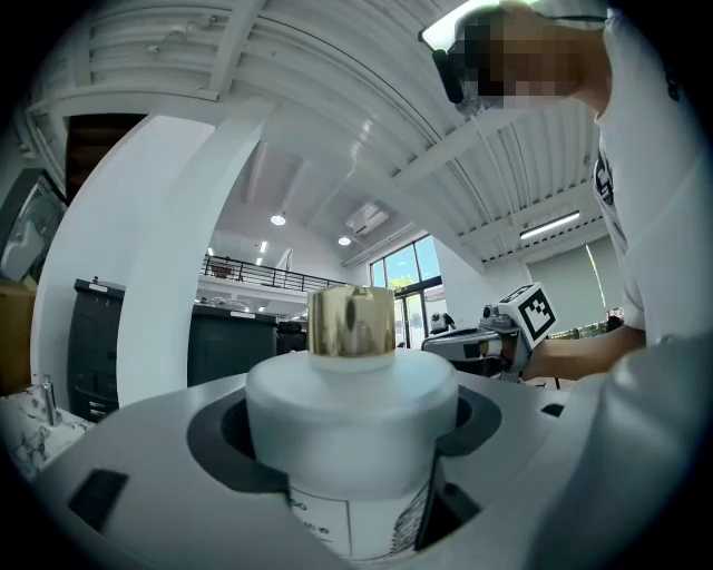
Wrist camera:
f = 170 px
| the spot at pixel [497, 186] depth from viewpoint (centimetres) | 153.8 |
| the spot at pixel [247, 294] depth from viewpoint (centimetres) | 480.8 |
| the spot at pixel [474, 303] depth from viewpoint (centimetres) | 374.4 |
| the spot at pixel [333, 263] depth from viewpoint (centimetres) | 714.9 |
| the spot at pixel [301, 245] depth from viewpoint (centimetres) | 621.1 |
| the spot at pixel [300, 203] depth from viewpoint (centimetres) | 506.4 |
